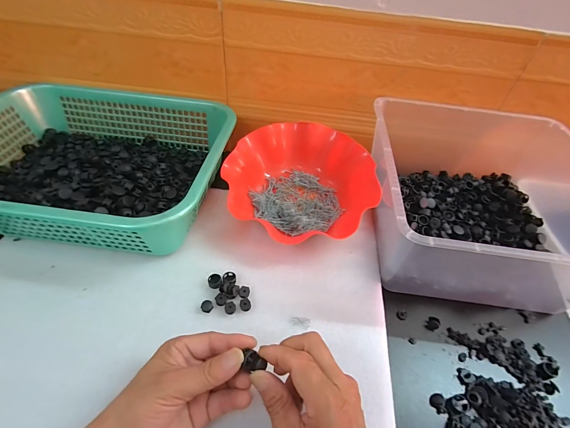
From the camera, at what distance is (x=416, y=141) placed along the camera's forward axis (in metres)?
0.533

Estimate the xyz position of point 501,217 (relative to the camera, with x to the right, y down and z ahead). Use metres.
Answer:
(0.353, 0.006, 0.481)

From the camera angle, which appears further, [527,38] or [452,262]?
[527,38]

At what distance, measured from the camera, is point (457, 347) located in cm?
35.9

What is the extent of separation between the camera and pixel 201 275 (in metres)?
0.388

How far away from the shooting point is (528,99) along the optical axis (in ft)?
1.583

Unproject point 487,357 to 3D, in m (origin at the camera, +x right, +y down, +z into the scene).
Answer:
(0.241, 0.171, 0.351)

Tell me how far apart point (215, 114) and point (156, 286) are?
11.73 inches

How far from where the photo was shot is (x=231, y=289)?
1.181 ft

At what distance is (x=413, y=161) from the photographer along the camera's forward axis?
1.792ft

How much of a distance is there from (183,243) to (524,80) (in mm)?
570

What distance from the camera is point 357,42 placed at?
422 millimetres

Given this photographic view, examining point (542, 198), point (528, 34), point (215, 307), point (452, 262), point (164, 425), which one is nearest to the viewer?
point (164, 425)

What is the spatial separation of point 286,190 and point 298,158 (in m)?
0.061

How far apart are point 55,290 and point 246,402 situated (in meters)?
0.281

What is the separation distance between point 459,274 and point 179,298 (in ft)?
1.106

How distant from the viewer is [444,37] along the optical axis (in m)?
0.425

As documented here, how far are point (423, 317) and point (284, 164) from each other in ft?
1.015

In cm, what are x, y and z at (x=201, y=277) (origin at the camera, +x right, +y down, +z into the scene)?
(-10.9, 8.4, 38.6)

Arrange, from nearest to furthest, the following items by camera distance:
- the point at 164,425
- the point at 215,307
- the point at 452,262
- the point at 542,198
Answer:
the point at 164,425
the point at 452,262
the point at 215,307
the point at 542,198

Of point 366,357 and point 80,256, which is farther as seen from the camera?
point 80,256

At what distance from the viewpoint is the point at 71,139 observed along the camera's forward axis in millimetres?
545

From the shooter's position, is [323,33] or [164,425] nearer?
[164,425]
